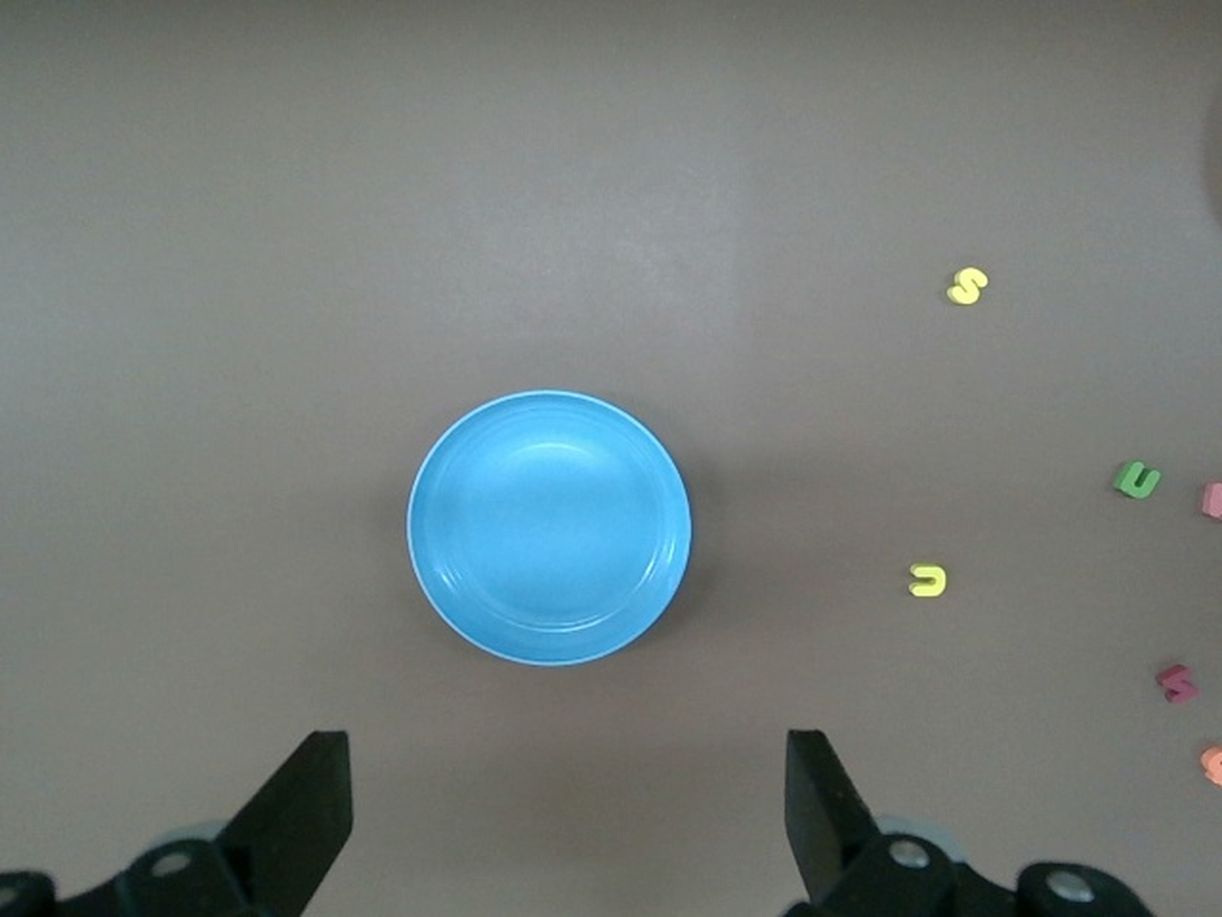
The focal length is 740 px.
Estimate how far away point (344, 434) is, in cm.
53.3
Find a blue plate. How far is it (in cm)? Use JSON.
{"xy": [550, 528], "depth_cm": 53.8}
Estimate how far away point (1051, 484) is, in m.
0.540
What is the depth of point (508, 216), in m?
0.510
